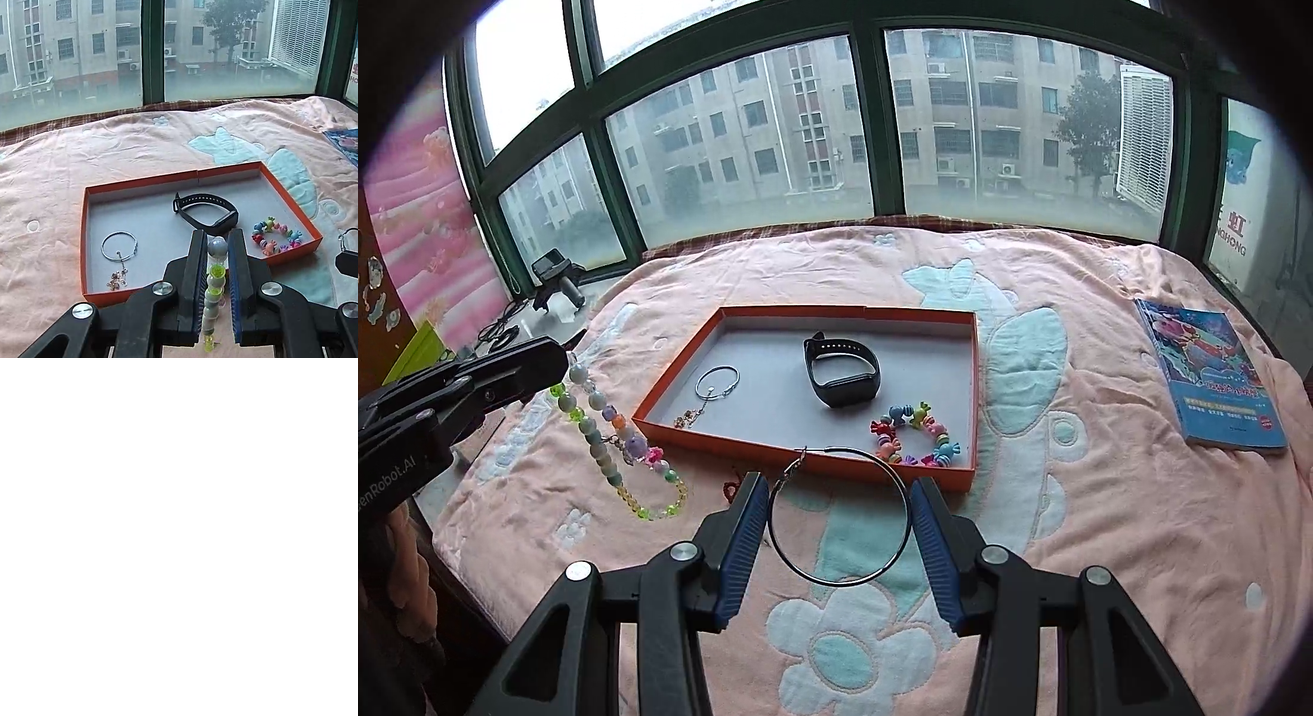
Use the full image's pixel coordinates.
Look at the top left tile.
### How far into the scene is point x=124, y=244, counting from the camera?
34.6 cm

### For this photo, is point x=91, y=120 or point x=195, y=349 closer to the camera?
point x=195, y=349

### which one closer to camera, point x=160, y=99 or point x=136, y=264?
point x=136, y=264

